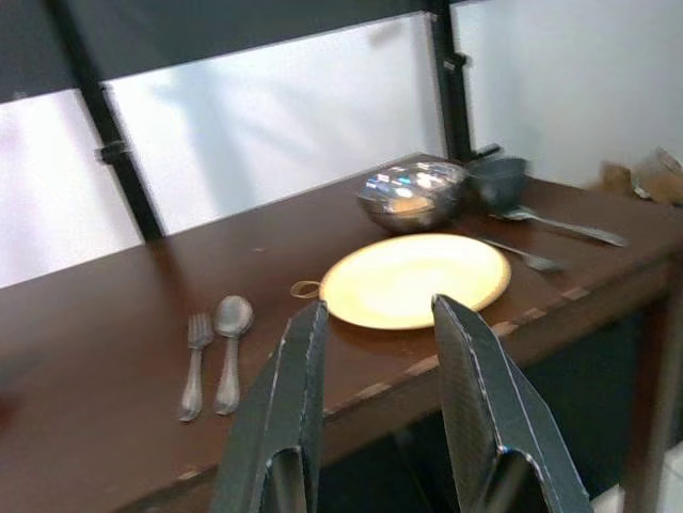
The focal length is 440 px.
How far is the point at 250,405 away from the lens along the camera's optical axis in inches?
2.97

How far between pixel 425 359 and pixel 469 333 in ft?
1.043

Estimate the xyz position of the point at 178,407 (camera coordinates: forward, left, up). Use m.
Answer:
(0.401, 0.154, -0.142)

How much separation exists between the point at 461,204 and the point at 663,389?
356 mm

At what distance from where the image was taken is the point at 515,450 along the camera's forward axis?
6.5cm

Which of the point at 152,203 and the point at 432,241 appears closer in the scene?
the point at 432,241

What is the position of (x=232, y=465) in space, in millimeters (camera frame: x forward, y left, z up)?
(67, 18, -33)

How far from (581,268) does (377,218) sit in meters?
0.277

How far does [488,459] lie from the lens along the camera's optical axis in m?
0.069

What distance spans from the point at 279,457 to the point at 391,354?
0.355m

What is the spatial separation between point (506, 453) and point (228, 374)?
39.8 cm

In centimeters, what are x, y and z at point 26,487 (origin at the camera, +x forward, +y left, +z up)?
(35.3, 26.0, -19.0)

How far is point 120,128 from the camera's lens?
2.811 feet

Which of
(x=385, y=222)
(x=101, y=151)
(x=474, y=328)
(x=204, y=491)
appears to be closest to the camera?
(x=474, y=328)

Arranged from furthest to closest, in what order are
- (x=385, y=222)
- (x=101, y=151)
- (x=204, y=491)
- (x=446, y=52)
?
(x=446, y=52), (x=101, y=151), (x=385, y=222), (x=204, y=491)

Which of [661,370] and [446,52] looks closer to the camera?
[661,370]

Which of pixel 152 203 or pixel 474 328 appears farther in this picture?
pixel 152 203

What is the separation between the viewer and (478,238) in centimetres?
58.0

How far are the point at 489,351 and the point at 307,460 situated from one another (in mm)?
39

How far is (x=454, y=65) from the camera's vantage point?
1.122 metres

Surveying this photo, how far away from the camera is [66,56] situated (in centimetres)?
80.2

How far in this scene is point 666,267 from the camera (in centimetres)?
47.3

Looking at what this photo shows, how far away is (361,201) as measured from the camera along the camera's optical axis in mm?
660
